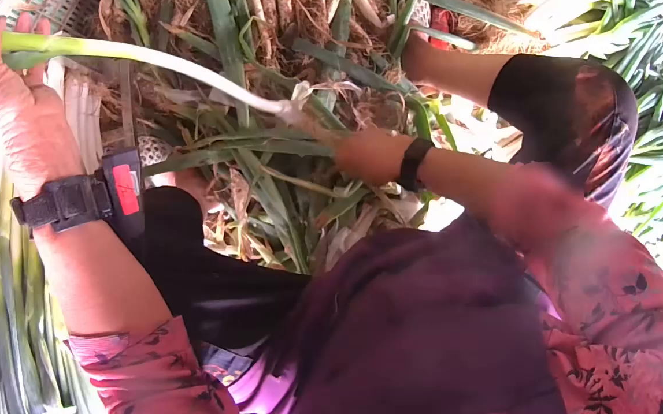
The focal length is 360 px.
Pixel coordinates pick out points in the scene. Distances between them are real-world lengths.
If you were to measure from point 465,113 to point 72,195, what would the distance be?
2.254 feet

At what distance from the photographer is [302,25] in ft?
1.883

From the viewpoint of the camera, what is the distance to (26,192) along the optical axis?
17.9 cm

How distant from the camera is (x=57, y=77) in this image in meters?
0.371

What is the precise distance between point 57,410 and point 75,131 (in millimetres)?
405

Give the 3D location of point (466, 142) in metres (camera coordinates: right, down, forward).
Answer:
(0.269, -0.127, 0.661)

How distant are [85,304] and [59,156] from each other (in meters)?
0.109

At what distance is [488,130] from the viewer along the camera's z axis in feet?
2.279

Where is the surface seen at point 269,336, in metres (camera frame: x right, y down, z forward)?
(-0.061, 0.132, 0.341)

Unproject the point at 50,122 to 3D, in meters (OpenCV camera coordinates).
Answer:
(-0.202, -0.063, 0.193)

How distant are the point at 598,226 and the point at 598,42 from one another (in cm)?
73.1

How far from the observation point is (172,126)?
26.70 inches

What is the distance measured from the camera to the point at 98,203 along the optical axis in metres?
0.226

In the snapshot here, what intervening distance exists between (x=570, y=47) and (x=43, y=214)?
0.985m

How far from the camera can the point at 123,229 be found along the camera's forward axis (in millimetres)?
240

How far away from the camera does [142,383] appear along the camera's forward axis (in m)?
0.216

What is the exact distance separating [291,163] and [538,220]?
0.455m

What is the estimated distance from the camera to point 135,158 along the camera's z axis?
0.239 meters
